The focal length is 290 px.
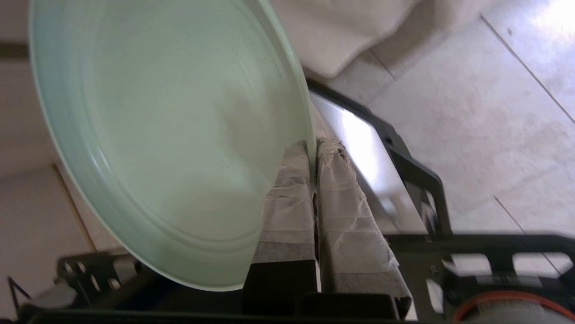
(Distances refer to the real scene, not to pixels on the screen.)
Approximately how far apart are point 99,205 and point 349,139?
0.364 m

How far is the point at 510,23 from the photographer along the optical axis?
53.1 centimetres

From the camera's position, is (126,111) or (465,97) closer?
(126,111)

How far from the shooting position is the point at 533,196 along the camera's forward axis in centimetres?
59.8

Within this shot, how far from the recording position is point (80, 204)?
143.9 centimetres

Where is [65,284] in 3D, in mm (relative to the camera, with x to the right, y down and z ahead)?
(-395, 215, 508)

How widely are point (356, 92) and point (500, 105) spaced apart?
0.969 feet

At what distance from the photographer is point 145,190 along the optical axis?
8.47 inches

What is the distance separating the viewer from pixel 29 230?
132.3cm

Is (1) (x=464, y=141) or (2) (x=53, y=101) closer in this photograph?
(2) (x=53, y=101)

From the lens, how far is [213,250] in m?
0.202

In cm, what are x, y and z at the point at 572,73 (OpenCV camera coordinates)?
(51.6, -16.2, 51.4)

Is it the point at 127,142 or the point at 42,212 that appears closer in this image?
the point at 127,142

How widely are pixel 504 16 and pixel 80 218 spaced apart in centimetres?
185.5

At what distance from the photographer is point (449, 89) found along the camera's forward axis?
0.605m

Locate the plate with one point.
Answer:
(170,135)

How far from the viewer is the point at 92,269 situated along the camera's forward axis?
518 millimetres

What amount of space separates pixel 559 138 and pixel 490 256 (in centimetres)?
49.3
